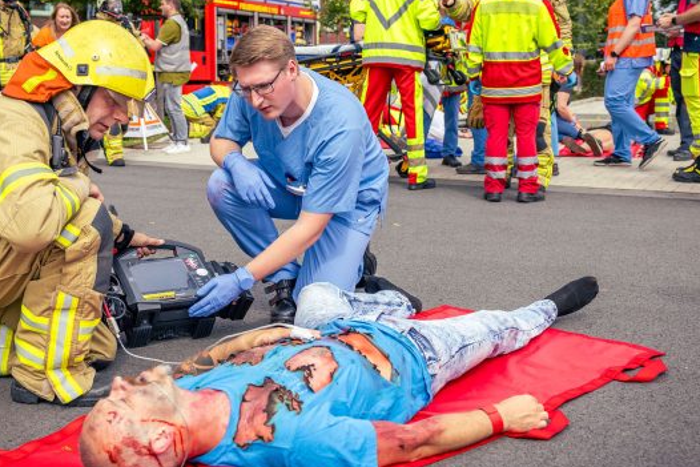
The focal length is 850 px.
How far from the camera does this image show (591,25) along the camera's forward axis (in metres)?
35.0

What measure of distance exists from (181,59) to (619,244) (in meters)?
8.50

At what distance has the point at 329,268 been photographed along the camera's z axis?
4322mm

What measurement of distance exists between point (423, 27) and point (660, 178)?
315 centimetres

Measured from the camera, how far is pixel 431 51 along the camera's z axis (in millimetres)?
9120

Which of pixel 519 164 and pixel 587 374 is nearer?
pixel 587 374

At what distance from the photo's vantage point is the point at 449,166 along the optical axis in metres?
11.0

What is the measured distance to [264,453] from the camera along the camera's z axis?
2728 mm

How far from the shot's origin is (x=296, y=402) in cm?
278

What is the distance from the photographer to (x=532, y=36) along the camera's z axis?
7.90 meters

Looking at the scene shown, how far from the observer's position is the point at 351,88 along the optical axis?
11208 millimetres

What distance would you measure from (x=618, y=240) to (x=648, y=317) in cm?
205

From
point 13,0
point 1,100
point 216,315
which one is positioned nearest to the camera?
point 1,100

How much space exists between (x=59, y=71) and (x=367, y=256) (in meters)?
2.35

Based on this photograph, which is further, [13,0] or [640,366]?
[13,0]

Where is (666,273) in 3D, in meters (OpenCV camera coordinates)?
(2.02, 0.25, 5.63)

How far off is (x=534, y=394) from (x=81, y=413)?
6.11ft

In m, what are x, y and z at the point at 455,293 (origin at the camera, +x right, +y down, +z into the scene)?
(0.64, 0.36, 5.23)

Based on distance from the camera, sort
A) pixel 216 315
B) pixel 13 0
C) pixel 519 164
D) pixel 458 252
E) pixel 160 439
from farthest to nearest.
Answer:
pixel 13 0 → pixel 519 164 → pixel 458 252 → pixel 216 315 → pixel 160 439

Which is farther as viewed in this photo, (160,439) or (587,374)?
(587,374)

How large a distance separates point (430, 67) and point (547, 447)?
695 centimetres

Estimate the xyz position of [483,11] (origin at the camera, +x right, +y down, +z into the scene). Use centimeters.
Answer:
(125, -209, 810)

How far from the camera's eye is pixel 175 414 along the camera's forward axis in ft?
8.51
